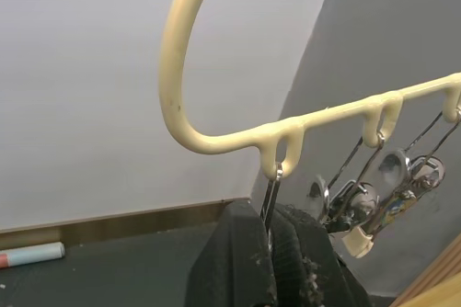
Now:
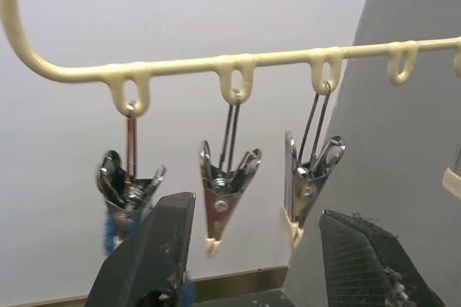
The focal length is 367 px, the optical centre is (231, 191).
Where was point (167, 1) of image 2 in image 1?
out of view
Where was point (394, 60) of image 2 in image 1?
moved
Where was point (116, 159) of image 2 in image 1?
moved
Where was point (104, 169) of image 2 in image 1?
moved
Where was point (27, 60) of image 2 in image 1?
moved
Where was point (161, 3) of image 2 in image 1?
out of view
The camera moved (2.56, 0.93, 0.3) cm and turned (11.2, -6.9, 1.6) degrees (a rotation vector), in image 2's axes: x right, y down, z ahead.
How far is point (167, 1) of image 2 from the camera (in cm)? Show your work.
Match in image 1: out of view, so can't triangulate
Estimated depth ≈ 67.3 cm
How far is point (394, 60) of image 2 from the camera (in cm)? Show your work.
Match in image 1: it moved, so can't triangulate
Estimated depth ≈ 19.1 cm
